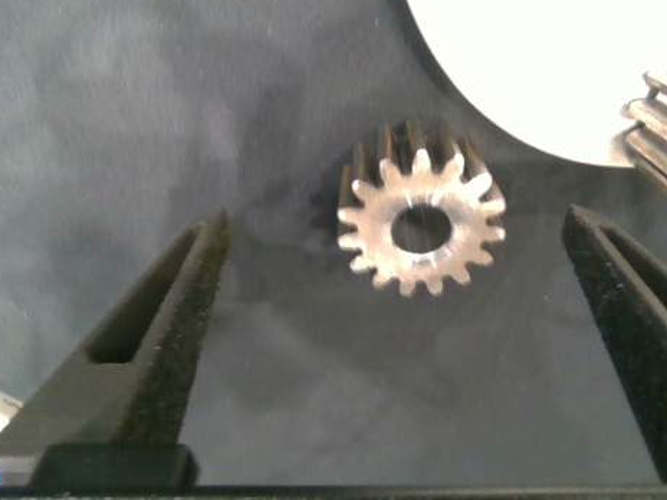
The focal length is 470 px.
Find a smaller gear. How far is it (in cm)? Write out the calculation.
Location: (401, 203)
Endpoints: (339, 207), (505, 207)
Apparent span = 505 - 339 = 166 px
True span: about 3.8 cm
Distance = focal length * true span / apparent span = 470 * 3.8 / 166 = 10.8 cm
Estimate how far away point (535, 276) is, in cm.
15.4
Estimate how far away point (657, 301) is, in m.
0.09
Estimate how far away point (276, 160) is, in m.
0.13
